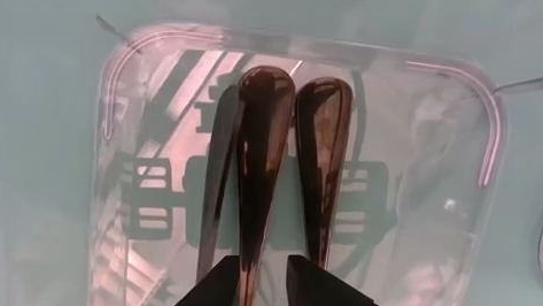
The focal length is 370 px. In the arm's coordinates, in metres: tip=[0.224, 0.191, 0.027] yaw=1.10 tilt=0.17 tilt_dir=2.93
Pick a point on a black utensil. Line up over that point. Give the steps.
Black utensil: at (253, 167)
Going straight down, the gripper lands at: (258, 240)
Gap right in the picture ≈ -0.003 m
Gap up in the picture ≈ 0.028 m
Picture right, in the arm's axes = (cos(yaw), sin(yaw)) = (cos(1.10), sin(1.10)) = (0.454, 0.891)
Picture up, in the arm's axes = (-sin(yaw), cos(yaw)) = (-0.891, 0.454)
Move = gap right × picture right + gap up × picture up = -0.003 × (0.454, 0.891) + 0.028 × (-0.891, 0.454) = (-0.026, 0.010) m
Target = tip + move = (0.224, 0.191) + (-0.026, 0.010) = (0.198, 0.201) m
Length of the move = √((-0.026)² + 0.010²) = 0.028 m
Already lined up (within 0.02 m)? 0.028 ≥ 0.02, so no
